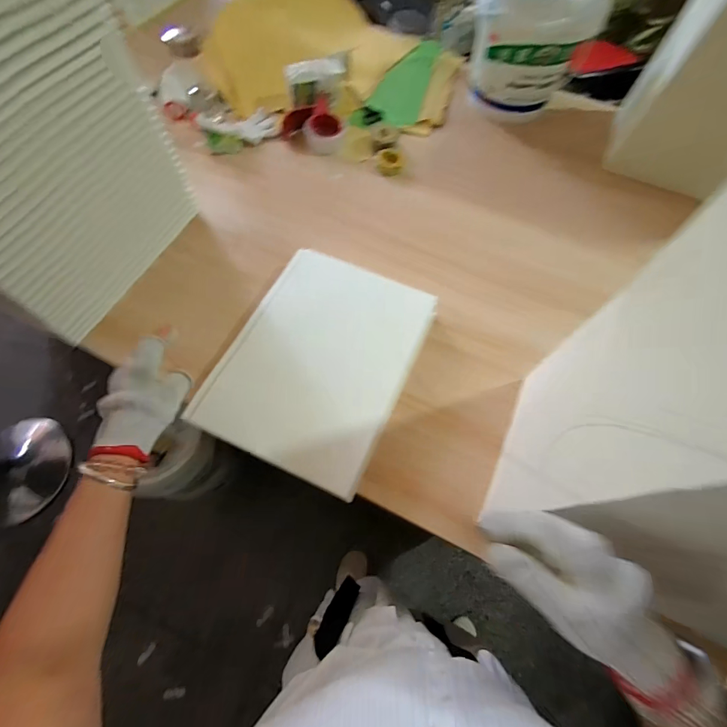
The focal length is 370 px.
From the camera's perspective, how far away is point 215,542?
3.930 ft

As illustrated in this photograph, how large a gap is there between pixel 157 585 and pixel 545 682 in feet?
3.93

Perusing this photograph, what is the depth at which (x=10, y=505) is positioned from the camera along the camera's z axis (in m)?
1.25

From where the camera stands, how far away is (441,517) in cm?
54.3

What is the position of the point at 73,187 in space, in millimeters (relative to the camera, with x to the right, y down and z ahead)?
(-436, -264, 549)

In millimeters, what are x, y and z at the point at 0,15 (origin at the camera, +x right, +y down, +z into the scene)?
(-415, -398, 417)

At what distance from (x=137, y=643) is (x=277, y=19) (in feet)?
5.81

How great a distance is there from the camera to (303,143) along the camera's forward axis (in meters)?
0.87

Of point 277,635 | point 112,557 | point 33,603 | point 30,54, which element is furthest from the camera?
point 277,635

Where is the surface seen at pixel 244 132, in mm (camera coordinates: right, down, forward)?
(-282, -547, 863)

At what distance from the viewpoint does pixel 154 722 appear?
1015 millimetres

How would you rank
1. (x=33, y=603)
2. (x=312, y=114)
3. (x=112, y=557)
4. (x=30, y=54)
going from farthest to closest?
1. (x=312, y=114)
2. (x=30, y=54)
3. (x=112, y=557)
4. (x=33, y=603)

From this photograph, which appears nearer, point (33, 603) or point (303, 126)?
point (33, 603)

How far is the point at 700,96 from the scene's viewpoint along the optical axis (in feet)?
2.27

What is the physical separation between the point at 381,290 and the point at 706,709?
1.783 feet

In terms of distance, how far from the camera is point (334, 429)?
0.58m

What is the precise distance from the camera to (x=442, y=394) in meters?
0.63

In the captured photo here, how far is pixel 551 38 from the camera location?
764 millimetres

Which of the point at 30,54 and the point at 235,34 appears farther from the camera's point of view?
the point at 235,34

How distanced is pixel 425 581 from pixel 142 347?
1151 mm

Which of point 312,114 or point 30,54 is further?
point 312,114

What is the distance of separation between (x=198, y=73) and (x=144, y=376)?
83.4 cm

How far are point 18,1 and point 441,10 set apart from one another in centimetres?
108.1
